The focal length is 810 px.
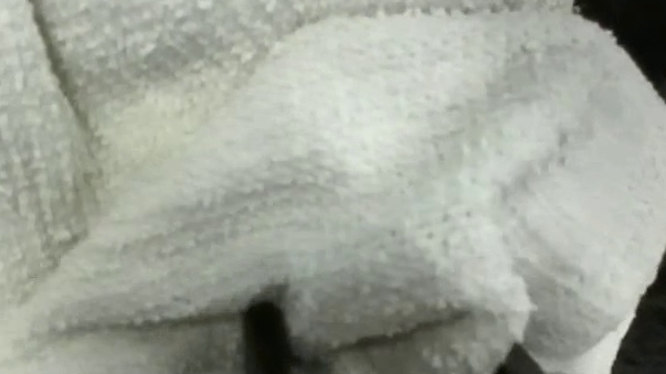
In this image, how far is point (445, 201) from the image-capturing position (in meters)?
0.141

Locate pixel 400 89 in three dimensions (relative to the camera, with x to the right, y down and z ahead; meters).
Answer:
(0.012, -0.017, 0.149)

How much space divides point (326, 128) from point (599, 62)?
0.053m

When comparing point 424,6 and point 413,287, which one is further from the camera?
point 424,6

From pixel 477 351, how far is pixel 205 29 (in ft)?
0.249

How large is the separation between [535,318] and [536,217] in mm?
19

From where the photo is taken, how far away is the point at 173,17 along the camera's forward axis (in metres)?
0.148

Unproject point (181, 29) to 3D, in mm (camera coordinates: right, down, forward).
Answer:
(-28, -29, 149)

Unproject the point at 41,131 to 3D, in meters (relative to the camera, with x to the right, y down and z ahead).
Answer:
(-0.054, -0.010, 0.147)

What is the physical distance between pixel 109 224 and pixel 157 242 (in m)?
0.013

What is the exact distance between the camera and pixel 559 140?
153 millimetres

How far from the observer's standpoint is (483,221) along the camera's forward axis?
0.141 meters

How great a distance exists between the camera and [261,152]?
5.75 inches

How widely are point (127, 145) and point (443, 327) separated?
7.1 cm

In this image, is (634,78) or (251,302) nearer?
(251,302)

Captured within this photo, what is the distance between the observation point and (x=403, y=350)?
144mm

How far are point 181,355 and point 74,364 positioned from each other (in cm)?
2.0

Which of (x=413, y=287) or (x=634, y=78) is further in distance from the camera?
(x=634, y=78)

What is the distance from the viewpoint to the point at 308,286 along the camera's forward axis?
14.0 cm

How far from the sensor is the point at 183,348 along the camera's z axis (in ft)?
0.481

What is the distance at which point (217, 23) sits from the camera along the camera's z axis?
15.0cm
